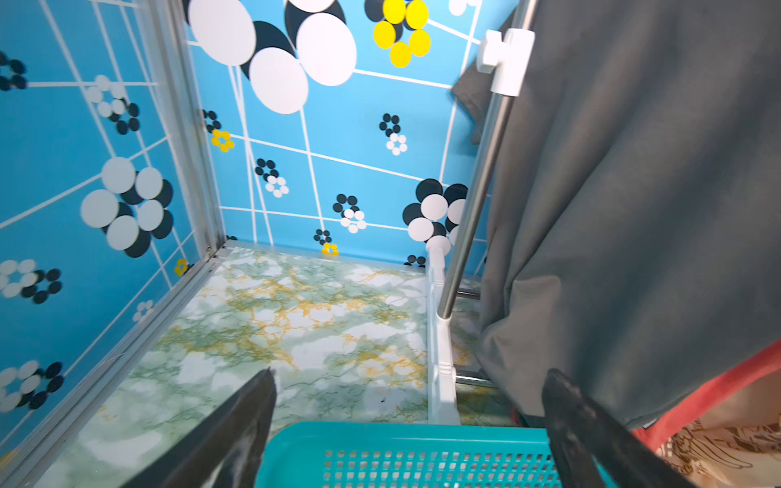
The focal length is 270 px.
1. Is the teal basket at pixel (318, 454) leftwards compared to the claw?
yes
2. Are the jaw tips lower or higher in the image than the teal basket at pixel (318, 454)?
higher
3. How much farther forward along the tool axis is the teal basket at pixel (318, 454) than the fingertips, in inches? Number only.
2.7
